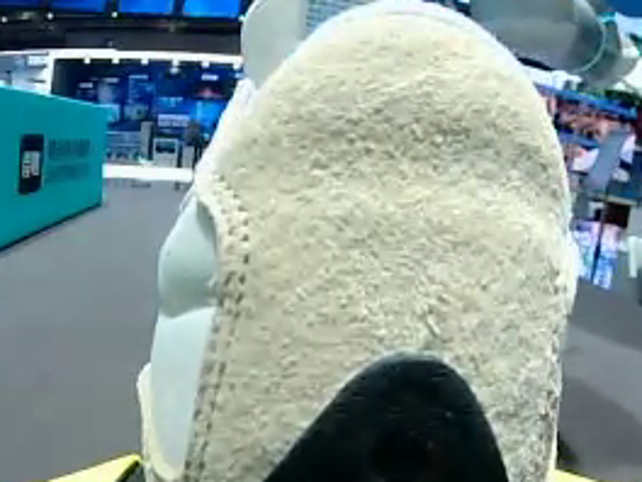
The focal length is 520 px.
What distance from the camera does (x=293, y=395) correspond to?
49mm

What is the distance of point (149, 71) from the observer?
5.09 m

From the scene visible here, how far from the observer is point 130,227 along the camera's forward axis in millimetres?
550

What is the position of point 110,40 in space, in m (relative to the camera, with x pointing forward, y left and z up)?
(5.002, 2.301, 2.216)

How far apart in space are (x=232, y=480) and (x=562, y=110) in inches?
108.54

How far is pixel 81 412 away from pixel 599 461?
20.4cm

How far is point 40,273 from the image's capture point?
1.106 ft

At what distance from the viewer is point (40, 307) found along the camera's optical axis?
27.5cm

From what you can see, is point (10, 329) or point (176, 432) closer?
point (176, 432)

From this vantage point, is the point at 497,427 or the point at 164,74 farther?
the point at 164,74

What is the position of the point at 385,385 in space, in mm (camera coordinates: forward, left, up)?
(46, -6, -13)

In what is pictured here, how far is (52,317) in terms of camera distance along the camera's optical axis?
26.3cm

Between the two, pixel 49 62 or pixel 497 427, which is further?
pixel 49 62

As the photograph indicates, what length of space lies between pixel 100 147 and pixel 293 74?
0.67 m

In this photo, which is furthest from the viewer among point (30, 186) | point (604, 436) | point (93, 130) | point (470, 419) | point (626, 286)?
point (626, 286)

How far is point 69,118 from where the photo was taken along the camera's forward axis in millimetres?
516

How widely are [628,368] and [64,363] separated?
1.037 feet

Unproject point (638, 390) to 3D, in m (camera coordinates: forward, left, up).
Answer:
(0.237, -0.175, -0.080)

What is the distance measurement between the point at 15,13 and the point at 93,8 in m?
1.09

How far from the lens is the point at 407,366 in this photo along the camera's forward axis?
1.82 inches

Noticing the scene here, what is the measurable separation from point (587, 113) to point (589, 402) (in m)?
2.64

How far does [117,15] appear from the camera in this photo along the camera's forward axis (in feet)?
16.23

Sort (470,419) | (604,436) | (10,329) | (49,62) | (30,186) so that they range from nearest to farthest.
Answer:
(470,419), (604,436), (10,329), (30,186), (49,62)
